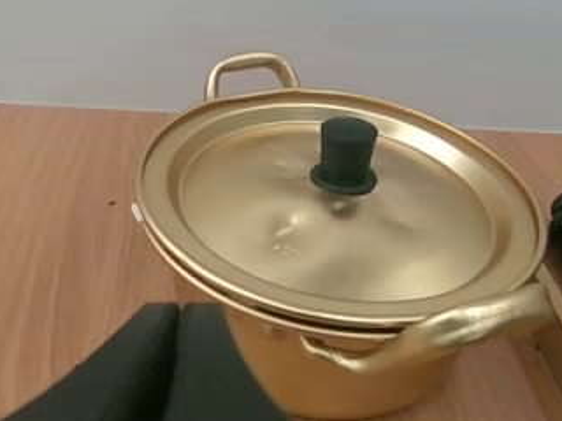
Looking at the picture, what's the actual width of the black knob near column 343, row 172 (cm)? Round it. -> 2 cm
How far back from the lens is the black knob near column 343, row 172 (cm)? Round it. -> 28 cm
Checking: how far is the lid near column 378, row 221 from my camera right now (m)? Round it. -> 0.27 m
